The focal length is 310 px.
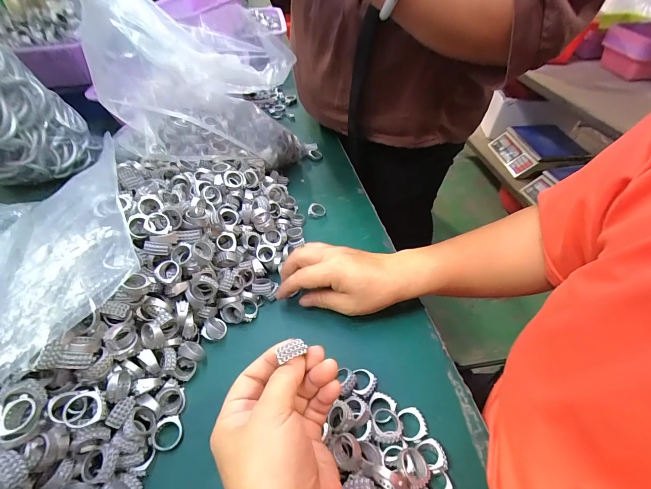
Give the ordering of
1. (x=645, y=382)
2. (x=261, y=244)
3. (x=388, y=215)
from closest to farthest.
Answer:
(x=645, y=382)
(x=261, y=244)
(x=388, y=215)

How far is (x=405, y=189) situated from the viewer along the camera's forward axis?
0.65 m

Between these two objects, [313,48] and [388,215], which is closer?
[313,48]

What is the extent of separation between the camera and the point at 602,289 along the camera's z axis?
0.17 m

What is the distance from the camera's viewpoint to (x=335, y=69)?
0.45m

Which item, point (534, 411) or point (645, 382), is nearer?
point (645, 382)

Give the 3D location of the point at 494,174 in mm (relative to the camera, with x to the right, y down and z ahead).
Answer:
(745, -309, 1385)

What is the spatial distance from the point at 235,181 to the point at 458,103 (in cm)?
34.9

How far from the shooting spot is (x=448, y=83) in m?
0.44

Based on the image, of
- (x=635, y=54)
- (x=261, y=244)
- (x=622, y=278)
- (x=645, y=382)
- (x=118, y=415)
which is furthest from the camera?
(x=635, y=54)

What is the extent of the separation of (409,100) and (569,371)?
408 millimetres

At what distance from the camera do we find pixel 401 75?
1.413 ft

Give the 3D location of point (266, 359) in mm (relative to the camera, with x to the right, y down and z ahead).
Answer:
(-43, 84, 229)

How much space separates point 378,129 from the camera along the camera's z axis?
0.51 metres

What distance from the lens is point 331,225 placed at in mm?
440

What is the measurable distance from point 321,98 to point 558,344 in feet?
1.55

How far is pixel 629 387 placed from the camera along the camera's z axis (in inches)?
5.62

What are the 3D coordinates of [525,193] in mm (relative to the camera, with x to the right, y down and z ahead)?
(746, -191, 1172)

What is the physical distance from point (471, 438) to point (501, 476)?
4.2 cm

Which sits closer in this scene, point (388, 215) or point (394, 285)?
point (394, 285)

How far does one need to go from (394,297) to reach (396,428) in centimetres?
11.1

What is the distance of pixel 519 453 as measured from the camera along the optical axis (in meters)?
0.19

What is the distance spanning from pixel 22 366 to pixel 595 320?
0.37 metres
